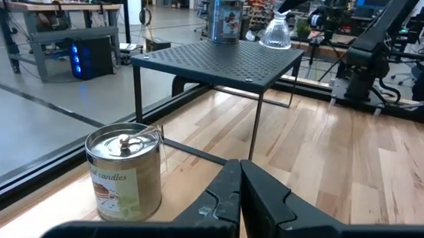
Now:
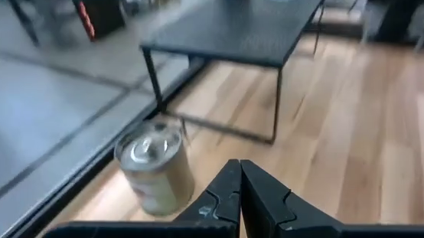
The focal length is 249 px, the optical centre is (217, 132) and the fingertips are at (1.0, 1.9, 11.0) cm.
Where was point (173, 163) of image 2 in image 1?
[146, 161]
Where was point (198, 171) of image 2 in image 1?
[168, 187]
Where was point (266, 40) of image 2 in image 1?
[251, 71]
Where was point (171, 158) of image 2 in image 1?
[146, 153]
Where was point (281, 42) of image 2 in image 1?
[263, 73]
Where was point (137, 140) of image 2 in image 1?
[111, 137]
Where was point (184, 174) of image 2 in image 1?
[154, 183]
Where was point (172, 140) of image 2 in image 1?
[149, 141]
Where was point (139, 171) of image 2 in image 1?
[108, 160]
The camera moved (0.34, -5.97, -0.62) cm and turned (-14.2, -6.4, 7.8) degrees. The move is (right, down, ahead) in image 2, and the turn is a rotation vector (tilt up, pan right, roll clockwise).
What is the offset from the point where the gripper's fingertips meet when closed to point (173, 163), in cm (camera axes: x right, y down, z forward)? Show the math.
In image 1: (146, 161)
Lens distortion: small
With the camera's turn undone = (146, 161) rotated by (14.2, 6.4, -7.8) degrees = (176, 106)
Parallax in y = 106 − 163 = -57 px
Pixels from centre = 106 − 132 = -26 px
Depth = (focal length × move down − pixels from centre × move ahead) / parallax = (249 × (-5.97) − (-26) × (-0.62)) / (-57) = (-1486.53 − 16.12) / (-57) = -1502.65 / (-57) = 26.4 cm
Right of the camera = (x − centre x) × depth / focal length = (173 − 217) × 26.4 / 249 = -4.7 cm
Down from the camera = (y − centre y) × depth / focal length = (163 − 132) × 26.4 / 249 = 3.3 cm
Offset = (right, down, depth) − fingertips = (-4.7, 3.3, 26.4) − (1.0, 1.9, 11.0) = (-5.7, 1.4, 15.4) cm
Would closing now pinch that exact spot? no
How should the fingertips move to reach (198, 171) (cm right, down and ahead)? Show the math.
In image 1: (168, 187)
Lens distortion: small
With the camera's turn undone = (168, 187) rotated by (14.2, 6.4, -7.8) degrees = (201, 128)
Parallax in y = 128 − 171 = -43 px
Pixels from centre = 128 − 132 = -4 px
Depth = (focal length × move down − pixels from centre × move ahead) / parallax = (249 × (-5.97) − (-4) × (-0.62)) / (-43) = (-1486.53 − 2.48) / (-43) = -1489.01 / (-43) = 34.6 cm
Right of the camera = (x − centre x) × depth / focal length = (198 − 217) × 34.6 / 249 = -2.6 cm
Down from the camera = (y − centre y) × depth / focal length = (171 − 132) × 34.6 / 249 = 5.4 cm
Offset = (right, down, depth) − fingertips = (-2.6, 5.4, 34.6) − (1.0, 1.9, 11.0) = (-3.6, 3.5, 23.6) cm
Would closing now pinch that exact spot? no
